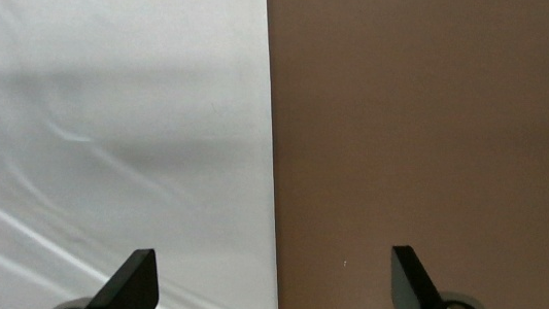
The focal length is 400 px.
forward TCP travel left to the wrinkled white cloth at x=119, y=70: 31 cm
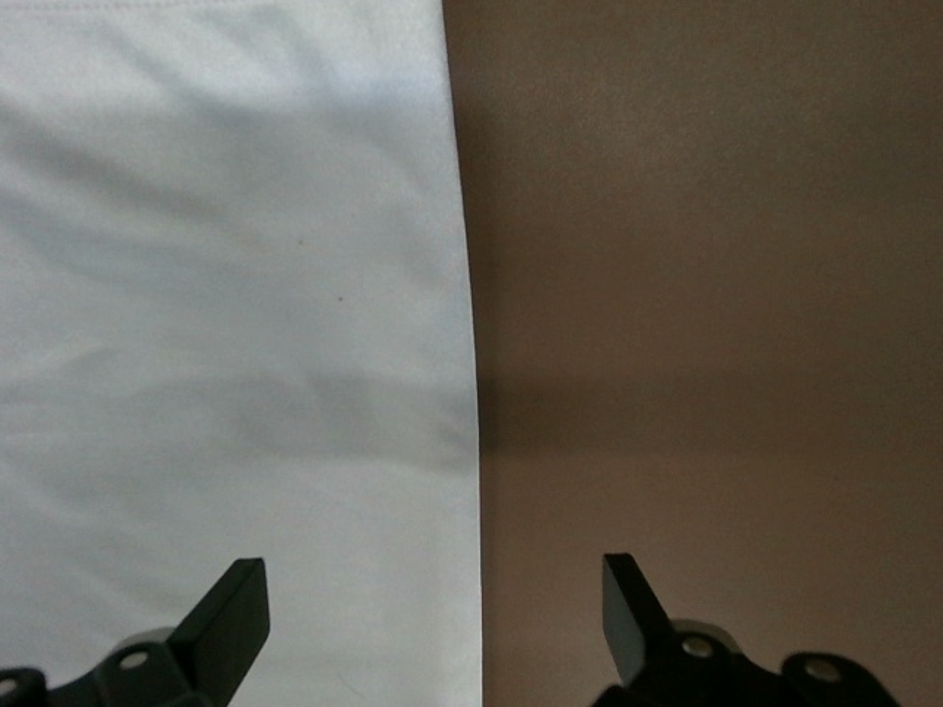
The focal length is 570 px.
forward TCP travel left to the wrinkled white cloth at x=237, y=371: 7 cm
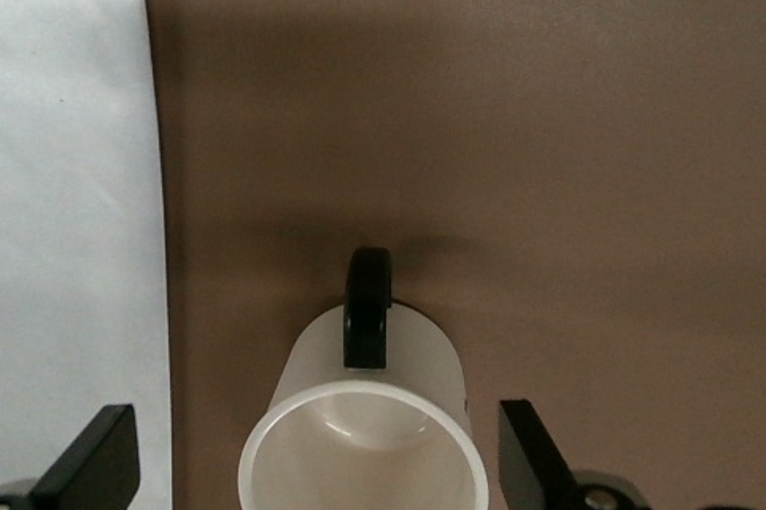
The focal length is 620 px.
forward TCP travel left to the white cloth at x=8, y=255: 15 cm
